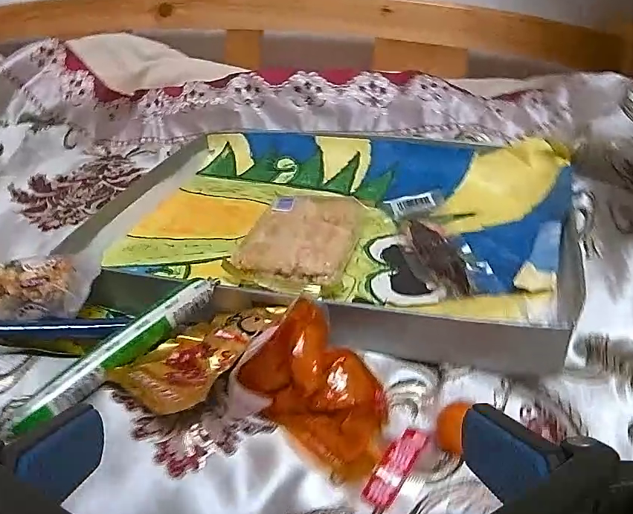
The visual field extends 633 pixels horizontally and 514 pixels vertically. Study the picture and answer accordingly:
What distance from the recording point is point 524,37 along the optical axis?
618mm

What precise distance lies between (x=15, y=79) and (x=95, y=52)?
0.109 meters

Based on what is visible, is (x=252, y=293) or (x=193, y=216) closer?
(x=252, y=293)

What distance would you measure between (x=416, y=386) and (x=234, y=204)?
0.840ft

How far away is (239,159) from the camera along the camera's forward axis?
1.784ft

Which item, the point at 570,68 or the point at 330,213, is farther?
the point at 570,68

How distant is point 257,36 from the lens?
2.179ft

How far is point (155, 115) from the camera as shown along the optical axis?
645 millimetres

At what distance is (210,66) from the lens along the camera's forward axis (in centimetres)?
64.5

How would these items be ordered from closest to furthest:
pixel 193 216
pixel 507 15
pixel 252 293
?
pixel 252 293 → pixel 193 216 → pixel 507 15

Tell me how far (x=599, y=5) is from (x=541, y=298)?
0.541m

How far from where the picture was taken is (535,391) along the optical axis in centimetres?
28.3

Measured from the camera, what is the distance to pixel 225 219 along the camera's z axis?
18.20 inches

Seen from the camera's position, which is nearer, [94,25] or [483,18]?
[483,18]

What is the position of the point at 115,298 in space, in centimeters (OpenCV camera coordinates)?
(-13.2, 2.7, 34.8)

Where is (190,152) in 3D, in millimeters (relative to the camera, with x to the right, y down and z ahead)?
(-125, -106, 540)

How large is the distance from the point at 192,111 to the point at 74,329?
0.388 meters

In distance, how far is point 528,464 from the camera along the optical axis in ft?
0.314

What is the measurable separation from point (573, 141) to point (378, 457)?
0.325m

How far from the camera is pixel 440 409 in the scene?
0.276 metres

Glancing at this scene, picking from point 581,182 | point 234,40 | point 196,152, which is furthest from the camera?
point 234,40

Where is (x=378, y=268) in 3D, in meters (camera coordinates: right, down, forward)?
(0.043, 0.008, 0.382)

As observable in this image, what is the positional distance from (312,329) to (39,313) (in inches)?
6.94
